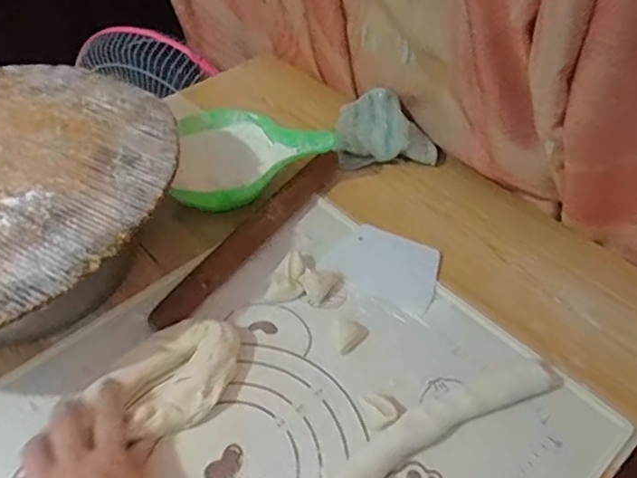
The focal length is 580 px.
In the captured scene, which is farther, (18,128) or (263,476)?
(18,128)

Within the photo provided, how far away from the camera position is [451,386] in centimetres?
49.2

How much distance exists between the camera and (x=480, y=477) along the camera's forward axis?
1.437ft

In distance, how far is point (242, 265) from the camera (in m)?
0.593

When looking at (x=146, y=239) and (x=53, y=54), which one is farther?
(x=53, y=54)

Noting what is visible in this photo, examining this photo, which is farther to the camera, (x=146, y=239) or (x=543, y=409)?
(x=146, y=239)

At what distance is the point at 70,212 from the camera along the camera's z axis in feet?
1.564

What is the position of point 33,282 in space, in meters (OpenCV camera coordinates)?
(-0.205, 0.031, 0.429)

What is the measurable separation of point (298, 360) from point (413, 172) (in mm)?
285

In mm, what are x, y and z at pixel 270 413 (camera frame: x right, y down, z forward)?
(-39, 145, 486)

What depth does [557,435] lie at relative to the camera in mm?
457

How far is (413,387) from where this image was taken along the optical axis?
49.7cm

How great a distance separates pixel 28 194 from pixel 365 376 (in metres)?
0.321

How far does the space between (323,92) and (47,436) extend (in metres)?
0.549

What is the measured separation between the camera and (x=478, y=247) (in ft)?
1.980

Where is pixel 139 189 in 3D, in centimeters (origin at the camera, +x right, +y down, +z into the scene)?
(-14.9, -4.1, 49.5)

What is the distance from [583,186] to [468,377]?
0.216 m

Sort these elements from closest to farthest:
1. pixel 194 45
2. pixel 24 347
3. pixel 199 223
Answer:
pixel 24 347 < pixel 199 223 < pixel 194 45

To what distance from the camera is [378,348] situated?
51.9 centimetres

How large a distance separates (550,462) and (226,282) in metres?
0.328

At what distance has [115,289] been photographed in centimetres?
60.0

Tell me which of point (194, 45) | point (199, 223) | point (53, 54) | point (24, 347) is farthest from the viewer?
point (53, 54)

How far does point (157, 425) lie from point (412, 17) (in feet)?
1.547
